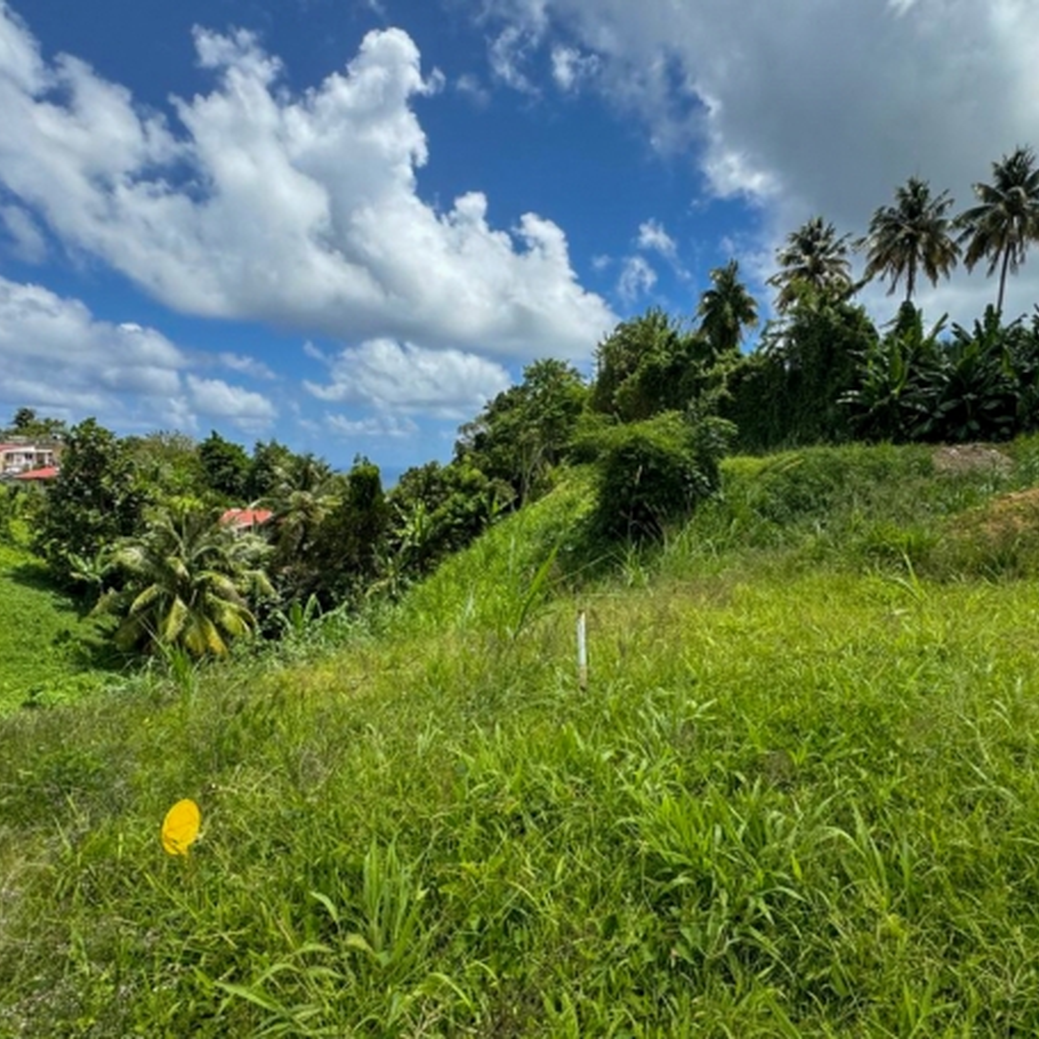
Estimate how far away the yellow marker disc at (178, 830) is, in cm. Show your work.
Endpoints: (181, 799), (181, 855)
Real size ≈ 16.9 cm
Size in pixels = 855 − 799 = 56 px
Focal length ≈ 630 px
Distance from the camera = focal length × real size ÷ size in pixels = 630 × 16.9 ÷ 56 = 190.1 cm
